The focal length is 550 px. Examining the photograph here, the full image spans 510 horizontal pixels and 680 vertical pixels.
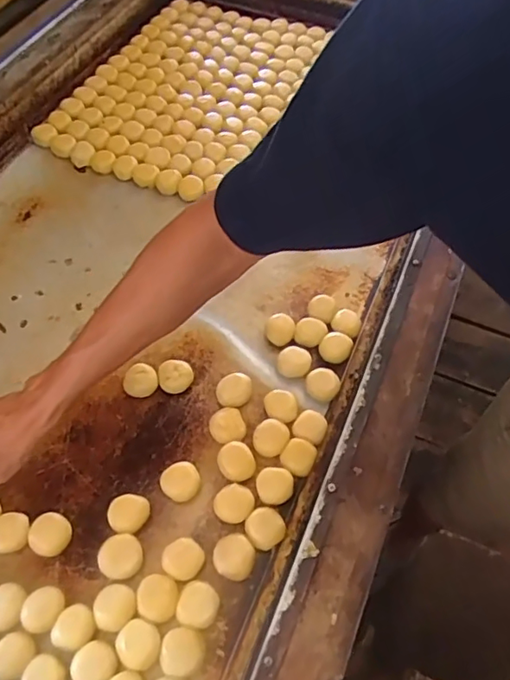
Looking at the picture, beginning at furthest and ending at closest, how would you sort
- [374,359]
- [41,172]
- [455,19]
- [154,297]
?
[41,172], [374,359], [154,297], [455,19]

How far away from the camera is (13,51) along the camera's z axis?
82.9 centimetres

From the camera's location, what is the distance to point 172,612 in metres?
0.516

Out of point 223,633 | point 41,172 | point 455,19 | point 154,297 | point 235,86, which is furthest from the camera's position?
point 235,86

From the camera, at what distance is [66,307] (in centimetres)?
69.9

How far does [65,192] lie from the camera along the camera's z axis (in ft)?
2.668

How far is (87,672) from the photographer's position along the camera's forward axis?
48.7 cm

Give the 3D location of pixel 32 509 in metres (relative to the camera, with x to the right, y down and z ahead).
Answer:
(-0.233, 0.176, 0.583)

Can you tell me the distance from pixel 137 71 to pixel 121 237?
35.8cm

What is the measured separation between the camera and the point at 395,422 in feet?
1.813

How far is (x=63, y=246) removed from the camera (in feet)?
2.477

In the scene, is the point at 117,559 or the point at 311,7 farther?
the point at 311,7

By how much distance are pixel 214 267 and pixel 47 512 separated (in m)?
0.313

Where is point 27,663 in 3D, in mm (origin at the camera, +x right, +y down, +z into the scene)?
(-198, 279, 491)

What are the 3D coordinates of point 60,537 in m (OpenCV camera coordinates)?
(-0.190, 0.193, 0.548)

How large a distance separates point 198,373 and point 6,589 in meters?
0.286

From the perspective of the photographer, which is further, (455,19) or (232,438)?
(232,438)

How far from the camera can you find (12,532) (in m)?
0.545

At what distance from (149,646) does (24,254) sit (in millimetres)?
511

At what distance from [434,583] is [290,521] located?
2.791 feet

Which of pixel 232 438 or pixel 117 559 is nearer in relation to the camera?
pixel 117 559

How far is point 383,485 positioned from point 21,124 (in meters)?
0.747

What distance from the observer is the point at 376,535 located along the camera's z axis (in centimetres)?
49.9
